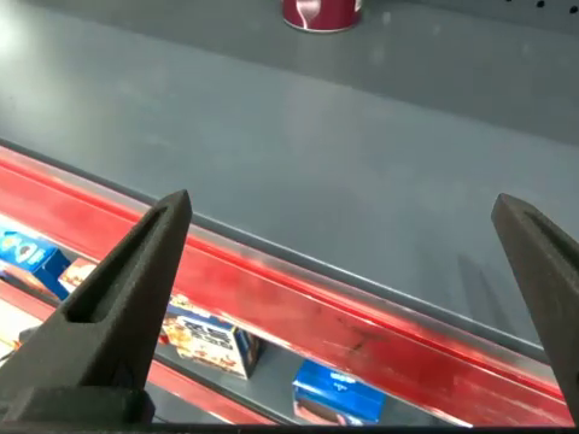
I'm wondering how far the spot at (432, 194) is from the spot at (156, 93). I need it in inches.

7

closest to cam between the spot at (325, 46) and the spot at (401, 145)?

spot at (401, 145)

What's the 3D distance the spot at (554, 199) to the spot at (401, 145)? I need it in inches.

3

Distance from camera to the spot at (492, 232): does it exceed 14 in?

no

camera to the spot at (422, 91) distance pls
I need it in inches.

10

Which is the more faraway one, the spot at (156, 93) or the spot at (554, 199)?

spot at (156, 93)

